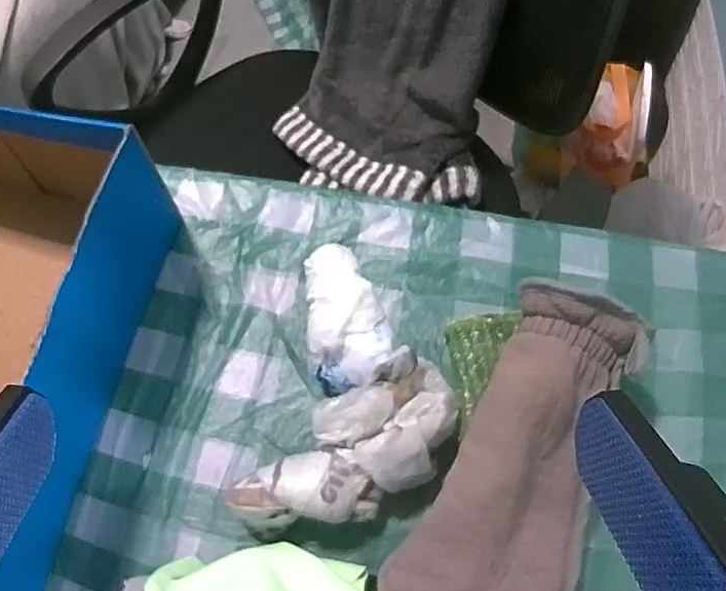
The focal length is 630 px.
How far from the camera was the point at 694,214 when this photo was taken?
2.505 feet

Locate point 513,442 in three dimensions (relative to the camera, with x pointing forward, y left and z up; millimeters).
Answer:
(315, -78, -76)

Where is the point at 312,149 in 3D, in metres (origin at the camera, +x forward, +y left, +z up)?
(0.715, 0.058, 0.168)

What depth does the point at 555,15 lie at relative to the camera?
1.691 ft

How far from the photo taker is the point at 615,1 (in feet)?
1.471

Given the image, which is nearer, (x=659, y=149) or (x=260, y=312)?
(x=260, y=312)

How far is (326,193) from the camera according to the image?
0.446m

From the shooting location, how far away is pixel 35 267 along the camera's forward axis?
0.427 m

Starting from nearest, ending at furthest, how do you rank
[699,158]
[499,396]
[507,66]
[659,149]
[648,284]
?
[499,396], [648,284], [507,66], [699,158], [659,149]

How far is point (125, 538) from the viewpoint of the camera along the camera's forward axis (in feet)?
1.165

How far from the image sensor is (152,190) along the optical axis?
0.382m

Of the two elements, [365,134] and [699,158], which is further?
[699,158]

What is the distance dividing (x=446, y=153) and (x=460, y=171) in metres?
0.026

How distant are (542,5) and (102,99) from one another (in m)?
1.012

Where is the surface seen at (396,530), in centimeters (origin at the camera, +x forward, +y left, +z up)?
(35.7, -2.1, -14.0)

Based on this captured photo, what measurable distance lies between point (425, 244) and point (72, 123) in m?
0.242

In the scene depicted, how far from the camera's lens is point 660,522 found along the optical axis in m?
0.082

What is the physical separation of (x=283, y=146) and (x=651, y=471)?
693mm

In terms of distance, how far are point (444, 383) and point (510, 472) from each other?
7.0 cm

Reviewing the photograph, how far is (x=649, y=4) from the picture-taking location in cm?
97.9

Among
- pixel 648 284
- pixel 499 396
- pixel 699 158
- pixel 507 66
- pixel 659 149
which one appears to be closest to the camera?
pixel 499 396

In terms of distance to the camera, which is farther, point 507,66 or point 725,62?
point 725,62

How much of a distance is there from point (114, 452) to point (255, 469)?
0.304ft
